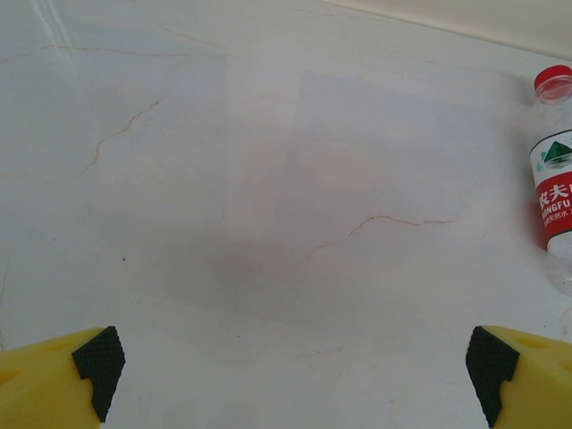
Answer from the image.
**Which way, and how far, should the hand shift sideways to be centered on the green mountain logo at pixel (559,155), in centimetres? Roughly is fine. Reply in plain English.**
Taken left-right from the claw, the green mountain logo at pixel (559,155) is located 22 cm right.

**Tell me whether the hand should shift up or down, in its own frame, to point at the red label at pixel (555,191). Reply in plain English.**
To aim directly at the red label at pixel (555,191), the end effector must shift, in its own frame, down.

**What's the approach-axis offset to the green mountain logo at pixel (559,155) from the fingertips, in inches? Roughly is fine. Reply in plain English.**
To be level with the green mountain logo at pixel (559,155), the gripper must still advance 8 in.

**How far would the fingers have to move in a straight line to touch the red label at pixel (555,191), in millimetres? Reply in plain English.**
The red label at pixel (555,191) lies roughly 276 mm from the fingertips.

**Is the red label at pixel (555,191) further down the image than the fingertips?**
No.

